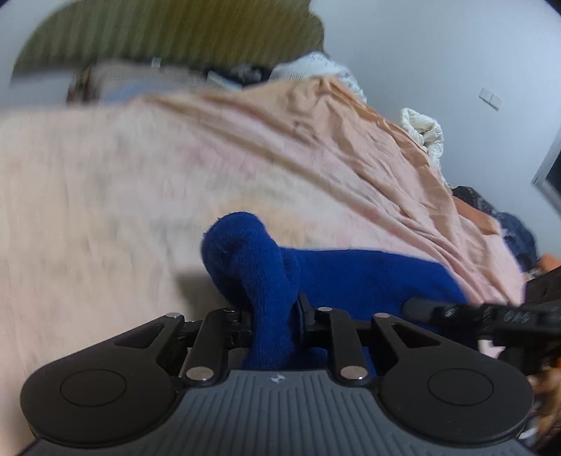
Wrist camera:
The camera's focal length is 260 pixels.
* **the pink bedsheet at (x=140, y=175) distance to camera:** 0.250 m.
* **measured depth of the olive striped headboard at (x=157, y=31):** 0.825 m.
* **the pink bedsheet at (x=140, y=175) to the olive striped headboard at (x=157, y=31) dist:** 1.087 m.
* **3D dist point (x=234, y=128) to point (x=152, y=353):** 0.381 m.
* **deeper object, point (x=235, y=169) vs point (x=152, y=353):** Point (x=235, y=169).
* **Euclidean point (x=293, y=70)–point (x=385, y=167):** 0.358 m.
